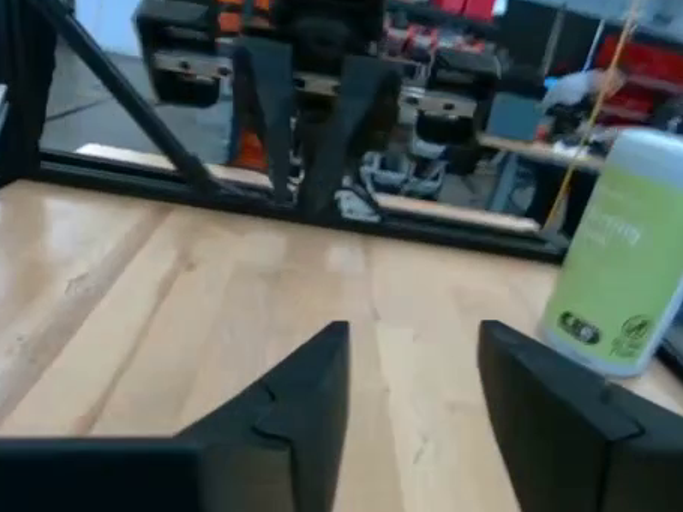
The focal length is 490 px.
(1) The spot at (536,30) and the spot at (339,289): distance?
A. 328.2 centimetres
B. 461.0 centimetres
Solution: B
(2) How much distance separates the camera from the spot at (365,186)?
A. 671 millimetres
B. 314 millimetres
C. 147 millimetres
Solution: A
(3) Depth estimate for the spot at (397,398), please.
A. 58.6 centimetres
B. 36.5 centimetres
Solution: B
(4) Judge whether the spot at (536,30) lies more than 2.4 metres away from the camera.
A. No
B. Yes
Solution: B
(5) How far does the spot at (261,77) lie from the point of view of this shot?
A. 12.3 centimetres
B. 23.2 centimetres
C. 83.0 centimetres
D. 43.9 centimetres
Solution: B
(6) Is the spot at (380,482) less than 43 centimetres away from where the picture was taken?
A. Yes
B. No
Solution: A
